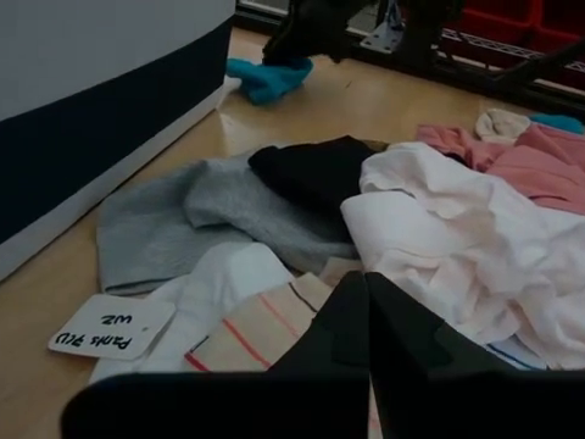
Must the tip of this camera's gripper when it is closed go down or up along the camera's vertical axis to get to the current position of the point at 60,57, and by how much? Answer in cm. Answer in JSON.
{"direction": "up", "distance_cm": 9.1}

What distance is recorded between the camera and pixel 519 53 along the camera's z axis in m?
1.590

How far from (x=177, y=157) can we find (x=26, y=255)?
0.442 ft

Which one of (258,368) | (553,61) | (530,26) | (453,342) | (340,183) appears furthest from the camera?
(530,26)

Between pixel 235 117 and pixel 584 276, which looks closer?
pixel 584 276

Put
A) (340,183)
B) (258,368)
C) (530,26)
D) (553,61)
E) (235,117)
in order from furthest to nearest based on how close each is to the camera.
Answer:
(530,26), (553,61), (235,117), (340,183), (258,368)

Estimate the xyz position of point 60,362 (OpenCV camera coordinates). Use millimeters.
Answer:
(-105, 65, 189)

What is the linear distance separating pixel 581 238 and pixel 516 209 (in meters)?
0.061

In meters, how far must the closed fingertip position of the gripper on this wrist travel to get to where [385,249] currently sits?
0.095

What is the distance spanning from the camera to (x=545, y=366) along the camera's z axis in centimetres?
20.2

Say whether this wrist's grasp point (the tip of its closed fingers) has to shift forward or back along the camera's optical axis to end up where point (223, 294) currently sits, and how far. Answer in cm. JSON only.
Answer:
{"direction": "forward", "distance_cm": 8.9}

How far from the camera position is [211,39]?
1.068 feet

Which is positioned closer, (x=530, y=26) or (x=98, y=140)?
(x=98, y=140)

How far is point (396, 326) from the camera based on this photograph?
0.072 meters

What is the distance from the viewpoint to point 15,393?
17.8 cm

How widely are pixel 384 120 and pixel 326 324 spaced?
0.403 meters

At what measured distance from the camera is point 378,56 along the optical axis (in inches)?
22.96

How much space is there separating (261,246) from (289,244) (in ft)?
0.076

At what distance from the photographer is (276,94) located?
42.5 centimetres

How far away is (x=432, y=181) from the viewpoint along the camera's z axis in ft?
0.833

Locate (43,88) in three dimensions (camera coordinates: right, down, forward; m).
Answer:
(-0.108, -0.057, 0.183)

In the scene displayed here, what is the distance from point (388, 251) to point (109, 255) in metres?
0.160

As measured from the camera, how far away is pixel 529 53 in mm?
1586

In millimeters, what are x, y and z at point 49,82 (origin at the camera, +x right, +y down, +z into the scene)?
(-106, -60, 185)

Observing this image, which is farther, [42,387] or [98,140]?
[98,140]

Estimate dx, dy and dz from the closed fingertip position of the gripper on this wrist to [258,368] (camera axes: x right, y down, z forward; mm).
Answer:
(-35, 40, 52)

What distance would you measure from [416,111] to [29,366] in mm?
438
